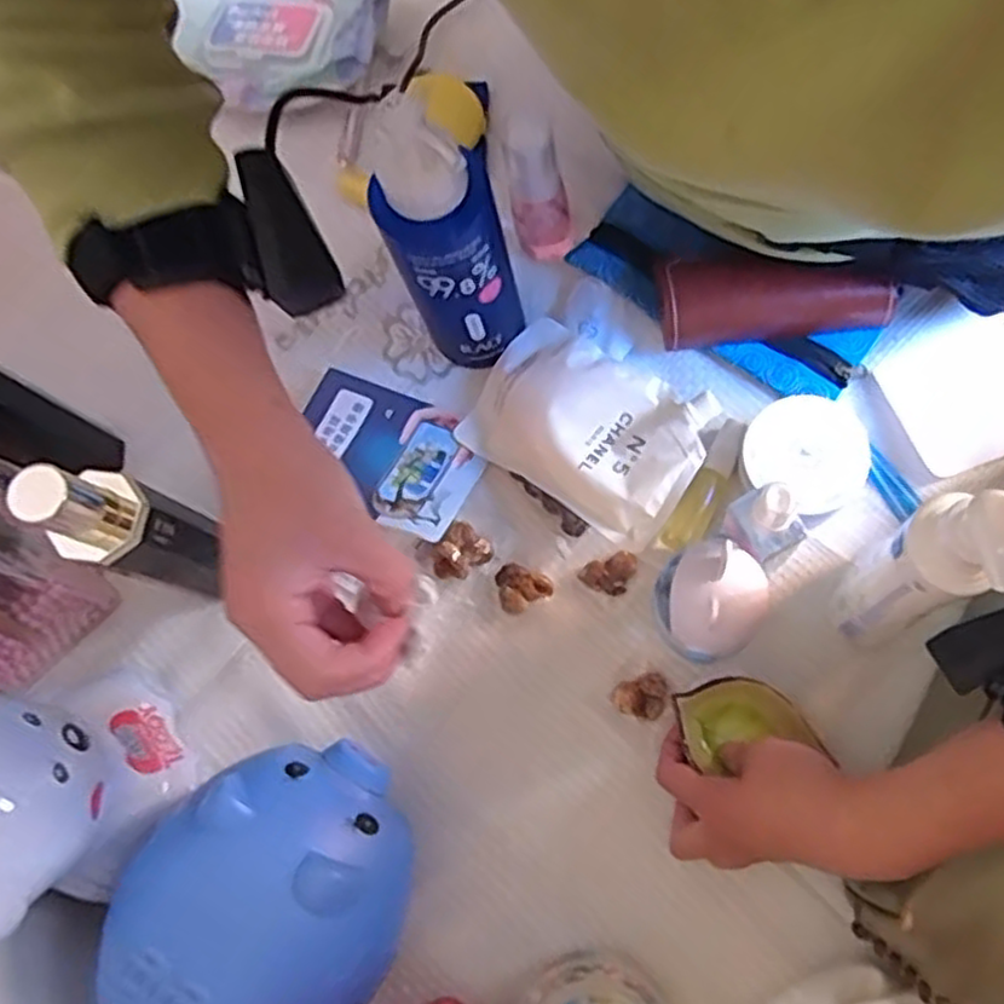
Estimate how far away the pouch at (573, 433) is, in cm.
54.1
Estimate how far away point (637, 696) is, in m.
0.514
